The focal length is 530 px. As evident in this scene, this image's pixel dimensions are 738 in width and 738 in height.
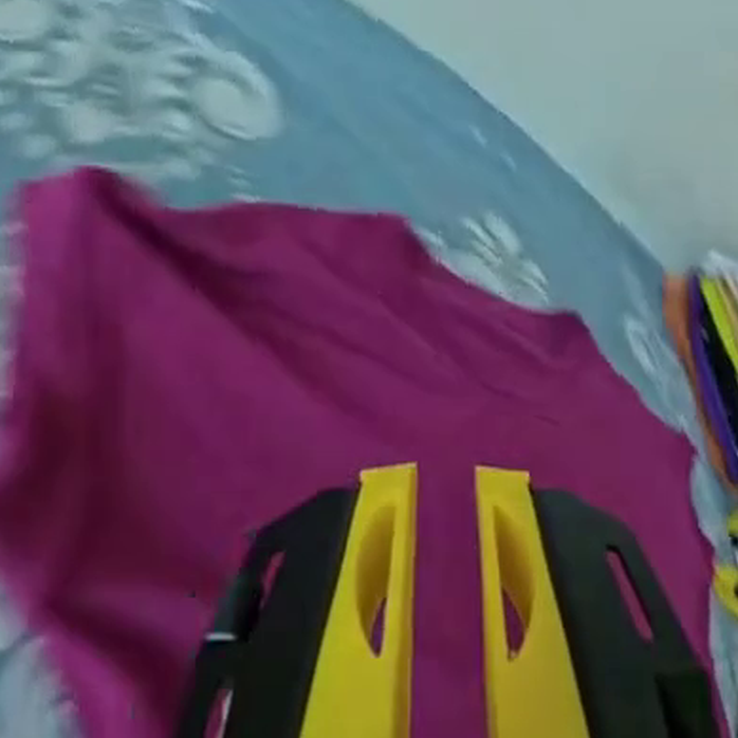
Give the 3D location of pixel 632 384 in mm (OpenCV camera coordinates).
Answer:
(552, 14, 1045)

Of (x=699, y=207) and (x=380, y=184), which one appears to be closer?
(x=380, y=184)

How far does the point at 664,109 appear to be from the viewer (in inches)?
48.90

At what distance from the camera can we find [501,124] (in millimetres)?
1231

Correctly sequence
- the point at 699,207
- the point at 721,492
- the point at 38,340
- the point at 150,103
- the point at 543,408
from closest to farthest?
the point at 38,340 < the point at 150,103 < the point at 543,408 < the point at 721,492 < the point at 699,207

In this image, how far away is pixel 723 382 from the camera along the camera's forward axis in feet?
4.11

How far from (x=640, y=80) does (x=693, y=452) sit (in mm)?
948

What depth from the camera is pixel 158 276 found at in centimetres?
42.2

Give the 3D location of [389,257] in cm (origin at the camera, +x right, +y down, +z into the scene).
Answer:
(2.2, -13.2, 63.1)

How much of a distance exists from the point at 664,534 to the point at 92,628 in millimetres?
882

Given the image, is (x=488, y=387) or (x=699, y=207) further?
(x=699, y=207)

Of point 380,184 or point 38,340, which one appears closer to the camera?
point 38,340

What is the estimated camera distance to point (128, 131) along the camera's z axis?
1.681ft

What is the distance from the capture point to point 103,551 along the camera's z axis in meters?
0.31

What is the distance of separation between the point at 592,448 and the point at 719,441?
725mm

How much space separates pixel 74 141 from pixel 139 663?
0.46 metres

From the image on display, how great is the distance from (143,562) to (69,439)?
0.10 metres

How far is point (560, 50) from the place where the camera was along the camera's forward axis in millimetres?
1129

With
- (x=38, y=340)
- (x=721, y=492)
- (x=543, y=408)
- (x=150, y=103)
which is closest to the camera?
(x=38, y=340)

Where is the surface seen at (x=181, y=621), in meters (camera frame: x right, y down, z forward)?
(-0.125, 0.153, 0.306)

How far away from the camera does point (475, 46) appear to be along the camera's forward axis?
1133 millimetres

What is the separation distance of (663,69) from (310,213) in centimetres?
114.0

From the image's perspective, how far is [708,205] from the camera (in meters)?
1.53
